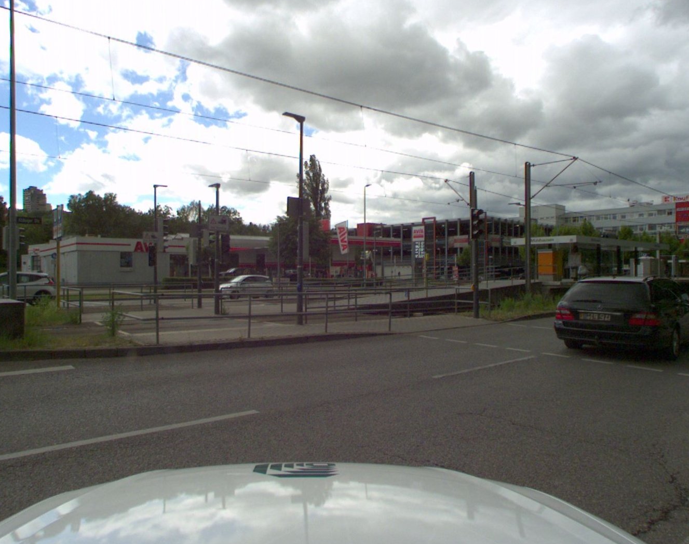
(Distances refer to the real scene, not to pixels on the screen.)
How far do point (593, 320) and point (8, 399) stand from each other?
29.6 feet

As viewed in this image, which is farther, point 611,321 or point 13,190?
point 13,190

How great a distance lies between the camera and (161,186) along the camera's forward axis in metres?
21.7

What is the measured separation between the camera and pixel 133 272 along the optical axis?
45.0 meters

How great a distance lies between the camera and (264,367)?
25.3 ft

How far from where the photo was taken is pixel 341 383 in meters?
6.91

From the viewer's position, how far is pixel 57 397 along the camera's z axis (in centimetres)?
558

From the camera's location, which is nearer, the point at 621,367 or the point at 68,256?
the point at 621,367

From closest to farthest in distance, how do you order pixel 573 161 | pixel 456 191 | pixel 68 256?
pixel 573 161 → pixel 456 191 → pixel 68 256

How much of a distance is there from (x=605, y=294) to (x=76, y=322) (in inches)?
485

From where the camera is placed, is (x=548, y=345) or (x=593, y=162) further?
(x=593, y=162)

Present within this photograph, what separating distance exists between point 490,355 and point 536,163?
2107 cm

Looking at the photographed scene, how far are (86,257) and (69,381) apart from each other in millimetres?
40789

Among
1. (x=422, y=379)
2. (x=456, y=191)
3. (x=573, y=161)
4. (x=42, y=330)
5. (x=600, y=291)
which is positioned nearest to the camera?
(x=422, y=379)

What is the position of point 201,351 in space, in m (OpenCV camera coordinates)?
(-2.62, 1.42, 8.80)

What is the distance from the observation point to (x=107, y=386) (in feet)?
20.1

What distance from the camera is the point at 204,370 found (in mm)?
7278

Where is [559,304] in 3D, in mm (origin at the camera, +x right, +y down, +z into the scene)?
(3862, 591, 9792)

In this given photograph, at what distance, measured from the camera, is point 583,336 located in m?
9.39

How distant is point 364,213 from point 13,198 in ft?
124

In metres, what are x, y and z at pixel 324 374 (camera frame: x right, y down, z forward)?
(-0.35, 1.47, 7.38)

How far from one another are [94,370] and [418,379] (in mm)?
4723

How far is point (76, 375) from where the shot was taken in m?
6.67
